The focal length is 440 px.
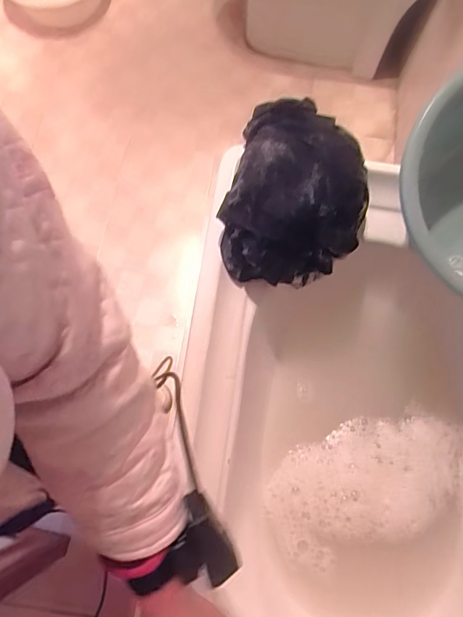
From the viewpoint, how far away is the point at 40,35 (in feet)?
5.64

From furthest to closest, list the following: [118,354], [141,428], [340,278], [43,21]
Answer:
1. [43,21]
2. [340,278]
3. [141,428]
4. [118,354]

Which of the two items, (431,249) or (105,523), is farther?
(431,249)

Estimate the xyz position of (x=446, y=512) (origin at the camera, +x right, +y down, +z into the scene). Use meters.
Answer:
(0.252, 0.240, 0.515)

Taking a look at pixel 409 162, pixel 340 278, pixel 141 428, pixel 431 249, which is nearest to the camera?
pixel 141 428

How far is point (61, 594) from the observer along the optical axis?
1.14 metres

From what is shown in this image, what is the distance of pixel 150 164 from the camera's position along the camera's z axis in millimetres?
1617

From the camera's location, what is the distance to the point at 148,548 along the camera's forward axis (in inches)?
12.22

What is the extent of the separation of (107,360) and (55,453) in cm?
7.3

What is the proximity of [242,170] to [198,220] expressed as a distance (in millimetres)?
1056

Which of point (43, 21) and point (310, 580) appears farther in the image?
point (43, 21)

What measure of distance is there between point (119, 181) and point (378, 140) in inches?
36.00

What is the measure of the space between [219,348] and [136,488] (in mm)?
260

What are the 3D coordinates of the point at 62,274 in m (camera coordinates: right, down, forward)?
(-0.088, -0.018, 0.229)

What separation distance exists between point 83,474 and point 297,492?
12.31 inches

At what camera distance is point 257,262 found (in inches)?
18.49

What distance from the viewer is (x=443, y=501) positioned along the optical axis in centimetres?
51.9

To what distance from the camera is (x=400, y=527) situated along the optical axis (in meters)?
0.51

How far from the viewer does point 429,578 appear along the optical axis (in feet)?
1.56

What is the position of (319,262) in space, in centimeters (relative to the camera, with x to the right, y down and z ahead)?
(10.1, -5.3, 50.4)

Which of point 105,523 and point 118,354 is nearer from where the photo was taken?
point 118,354

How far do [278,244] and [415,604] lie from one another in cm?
41.2

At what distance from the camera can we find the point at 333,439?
541 mm
